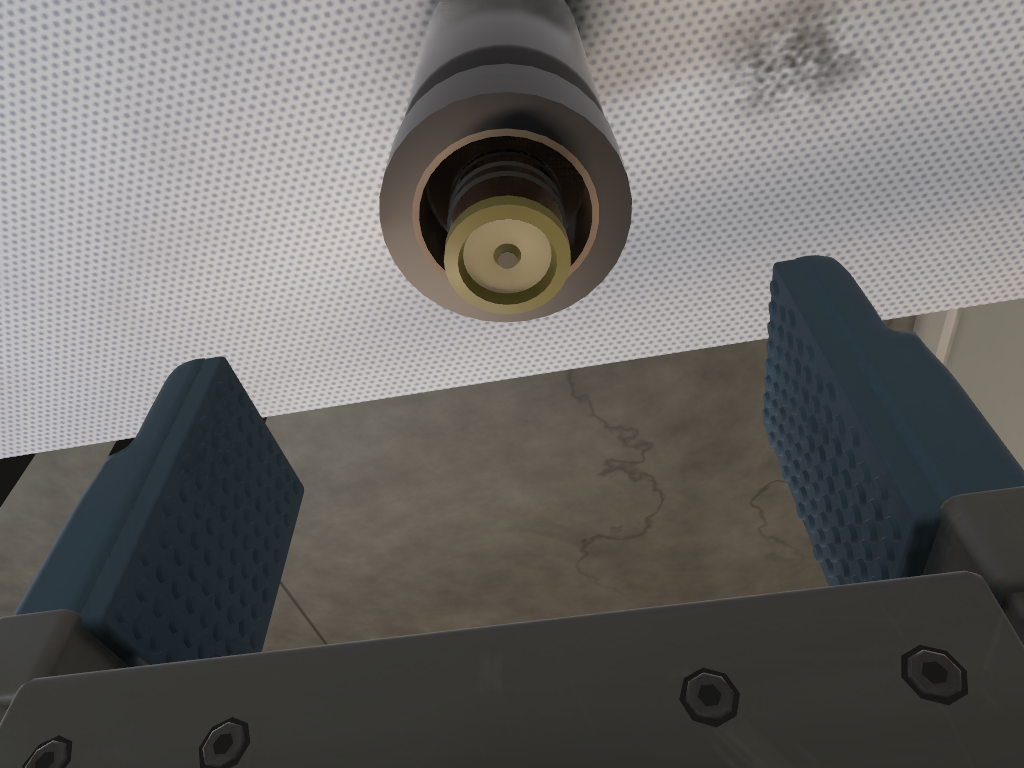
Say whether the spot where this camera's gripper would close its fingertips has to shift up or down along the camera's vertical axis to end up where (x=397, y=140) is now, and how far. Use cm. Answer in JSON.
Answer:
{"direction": "up", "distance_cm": 5.5}

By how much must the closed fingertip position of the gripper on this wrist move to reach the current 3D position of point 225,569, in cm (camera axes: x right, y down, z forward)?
(-4.5, 2.9, -1.8)

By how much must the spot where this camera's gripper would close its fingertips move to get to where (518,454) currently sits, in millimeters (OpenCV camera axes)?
(15, 152, 1389)

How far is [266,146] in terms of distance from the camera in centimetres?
27.7

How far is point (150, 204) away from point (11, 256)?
7.3 centimetres

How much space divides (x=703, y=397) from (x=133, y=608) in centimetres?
139.7

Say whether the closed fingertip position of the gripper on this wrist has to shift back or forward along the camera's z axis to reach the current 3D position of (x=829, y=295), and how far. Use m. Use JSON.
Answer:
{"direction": "back", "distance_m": 0.028}

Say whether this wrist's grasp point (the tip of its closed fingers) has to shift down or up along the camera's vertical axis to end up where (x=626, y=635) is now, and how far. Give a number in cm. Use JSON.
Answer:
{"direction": "down", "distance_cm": 2.2}

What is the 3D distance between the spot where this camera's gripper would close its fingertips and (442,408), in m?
1.302

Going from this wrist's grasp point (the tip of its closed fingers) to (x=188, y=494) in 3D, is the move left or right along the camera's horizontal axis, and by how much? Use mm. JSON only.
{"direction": "left", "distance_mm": 48}

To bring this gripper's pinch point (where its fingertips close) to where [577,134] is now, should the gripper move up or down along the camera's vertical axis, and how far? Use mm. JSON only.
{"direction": "up", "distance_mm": 54}

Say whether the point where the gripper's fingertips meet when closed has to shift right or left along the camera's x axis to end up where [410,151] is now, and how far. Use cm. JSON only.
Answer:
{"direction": "left", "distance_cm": 2.1}

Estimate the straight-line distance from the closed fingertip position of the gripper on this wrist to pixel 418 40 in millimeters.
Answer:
176

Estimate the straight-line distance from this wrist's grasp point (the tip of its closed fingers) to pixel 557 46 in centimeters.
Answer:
10.2

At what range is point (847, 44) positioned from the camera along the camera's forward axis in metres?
0.255

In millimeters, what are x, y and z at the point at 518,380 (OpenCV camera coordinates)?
(13, -7, 1378)

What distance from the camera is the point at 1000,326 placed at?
3.473ft

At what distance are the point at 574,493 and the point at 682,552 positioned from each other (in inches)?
14.71

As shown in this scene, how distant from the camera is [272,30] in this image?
24.9 centimetres

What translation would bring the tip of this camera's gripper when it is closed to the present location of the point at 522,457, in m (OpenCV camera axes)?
(0.024, 0.159, 1.396)
